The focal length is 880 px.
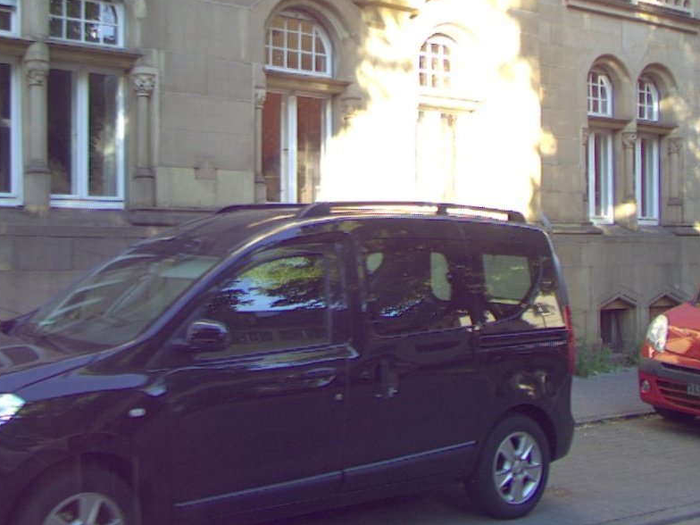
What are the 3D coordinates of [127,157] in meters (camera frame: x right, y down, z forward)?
(-1.99, -0.89, 7.60)

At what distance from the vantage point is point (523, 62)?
10.8m

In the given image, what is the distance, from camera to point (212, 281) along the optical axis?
4.29m

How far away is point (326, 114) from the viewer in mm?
9257

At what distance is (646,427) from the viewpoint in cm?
849

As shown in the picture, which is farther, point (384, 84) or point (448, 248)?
point (384, 84)

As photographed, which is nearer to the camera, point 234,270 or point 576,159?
point 234,270

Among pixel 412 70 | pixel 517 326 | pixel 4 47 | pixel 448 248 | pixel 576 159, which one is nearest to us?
pixel 448 248

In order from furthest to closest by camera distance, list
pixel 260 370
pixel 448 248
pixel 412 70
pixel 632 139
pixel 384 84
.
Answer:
1. pixel 632 139
2. pixel 412 70
3. pixel 384 84
4. pixel 448 248
5. pixel 260 370

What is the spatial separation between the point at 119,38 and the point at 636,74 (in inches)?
311

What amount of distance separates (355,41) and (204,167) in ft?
7.68

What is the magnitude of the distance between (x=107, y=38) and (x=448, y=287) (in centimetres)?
436

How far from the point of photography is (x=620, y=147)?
1248cm

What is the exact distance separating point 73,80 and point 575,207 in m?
6.78

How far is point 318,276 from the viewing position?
468 centimetres

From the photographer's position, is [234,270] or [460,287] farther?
[460,287]

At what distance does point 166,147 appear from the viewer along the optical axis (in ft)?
25.3

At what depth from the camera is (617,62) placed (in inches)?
486

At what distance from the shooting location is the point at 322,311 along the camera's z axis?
469 centimetres

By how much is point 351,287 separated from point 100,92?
4323 mm

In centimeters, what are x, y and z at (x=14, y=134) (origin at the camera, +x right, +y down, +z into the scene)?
(-281, -103, 701)

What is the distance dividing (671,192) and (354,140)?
591 centimetres

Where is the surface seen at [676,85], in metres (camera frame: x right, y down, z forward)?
(4.46, -2.39, 13.13)
